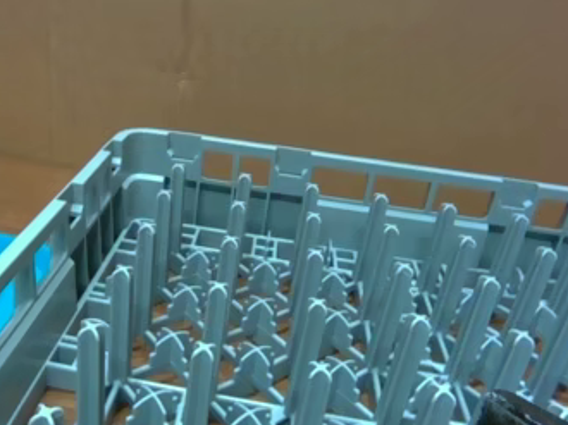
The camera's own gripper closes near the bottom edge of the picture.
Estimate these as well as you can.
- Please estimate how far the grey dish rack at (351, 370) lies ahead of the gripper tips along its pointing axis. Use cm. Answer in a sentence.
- The approach-axis offset between the TCP and the grey dish rack at (351, 370) is 21 centimeters.
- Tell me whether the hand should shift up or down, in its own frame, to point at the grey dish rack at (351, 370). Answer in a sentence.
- For pointing at the grey dish rack at (351, 370), the required vertical shift in the gripper's own frame is down.
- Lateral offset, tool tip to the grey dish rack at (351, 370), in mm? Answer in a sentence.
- The left/right displacement of the grey dish rack at (351, 370) relative to the tool tip is 92 millimeters right.
